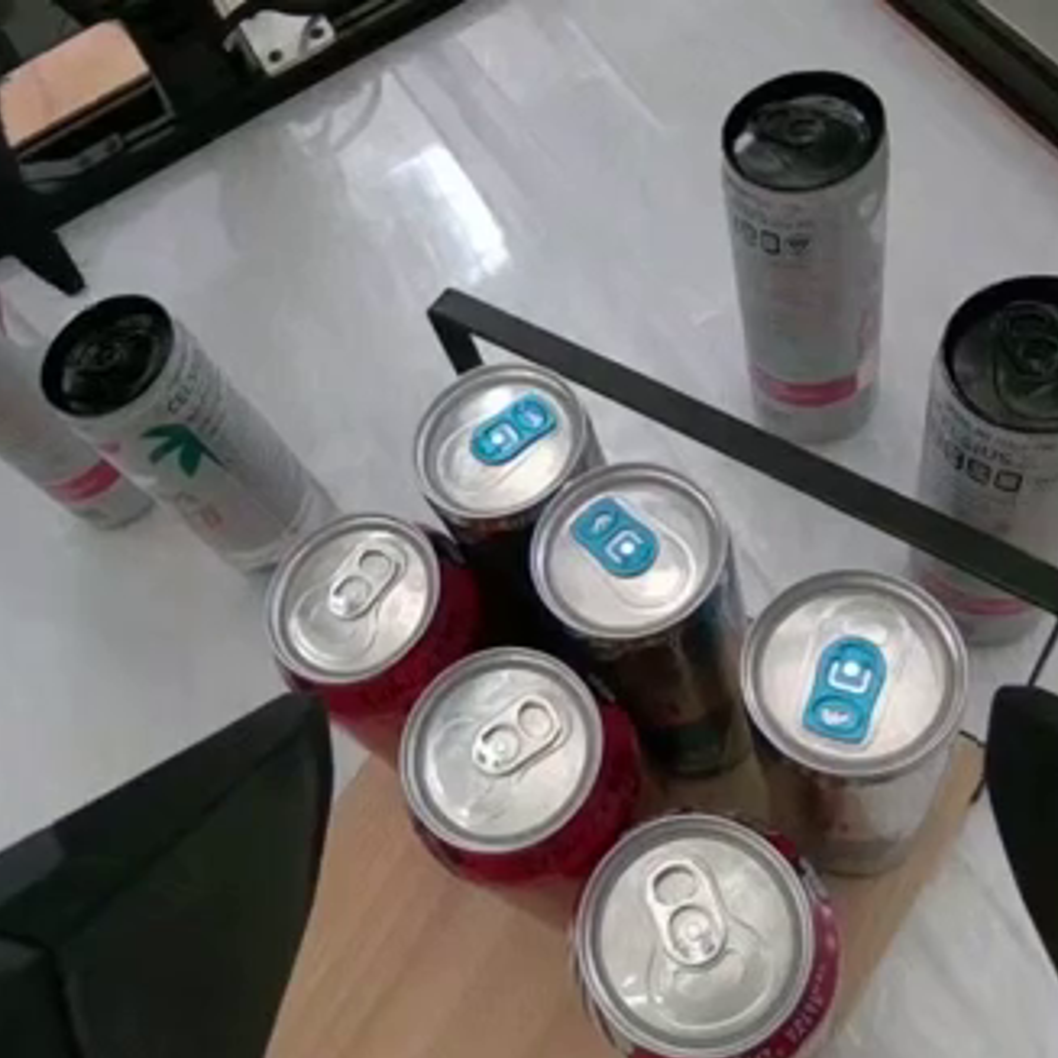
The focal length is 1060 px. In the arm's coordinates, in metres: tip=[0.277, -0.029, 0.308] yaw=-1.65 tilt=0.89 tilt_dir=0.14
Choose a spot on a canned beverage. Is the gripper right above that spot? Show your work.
Canned beverage: pixel (703, 936)
Where the gripper would land: (784, 976)
Offset right in the picture ≈ -0.017 m
Offset up in the picture ≈ 0.010 m
Picture right, in the arm's axes = (cos(yaw), sin(yaw)) = (cos(-1.65), sin(-1.65)) = (-0.079, -0.997)
Picture up, in the arm's axes = (-sin(yaw), cos(yaw)) = (0.997, -0.079)
Move = offset right × picture right + offset up × picture up = -0.017 × (-0.079, -0.997) + 0.010 × (0.997, -0.079) = (0.011, 0.016) m
Target = tip + move = (0.277, -0.029) + (0.011, 0.016) = (0.288, -0.013) m
Distance to move = √(0.011² + 0.016²) = 0.019 m
Lined up (within 0.02 m)? 0.019 < 0.02, so yes
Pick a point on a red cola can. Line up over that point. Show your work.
Red cola can: pixel (373, 593)
Where the gripper would land: (784, 976)
Offset right in the picture ≈ -0.104 m
Offset up in the picture ≈ 0.106 m
Picture right, in the arm's axes = (cos(yaw), sin(yaw)) = (cos(-1.65), sin(-1.65)) = (-0.079, -0.997)
Picture up, in the arm's axes = (-sin(yaw), cos(yaw)) = (0.997, -0.079)
Move = offset right × picture right + offset up × picture up = -0.104 × (-0.079, -0.997) + 0.106 × (0.997, -0.079) = (0.114, 0.095) m
Target = tip + move = (0.277, -0.029) + (0.114, 0.095) = (0.391, 0.066) m
Distance to move = √(0.114² + 0.095²) = 0.148 m
Lined up already (within 0.02 m)? 0.148 ≥ 0.02, so no
